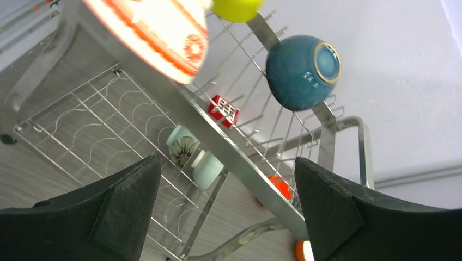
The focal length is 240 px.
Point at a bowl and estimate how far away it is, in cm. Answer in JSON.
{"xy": [303, 64], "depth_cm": 32.7}
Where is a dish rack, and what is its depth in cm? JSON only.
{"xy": [106, 119], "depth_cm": 52.0}
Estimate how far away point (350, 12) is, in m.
0.504
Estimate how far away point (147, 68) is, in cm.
19.4
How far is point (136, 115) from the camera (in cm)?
57.1
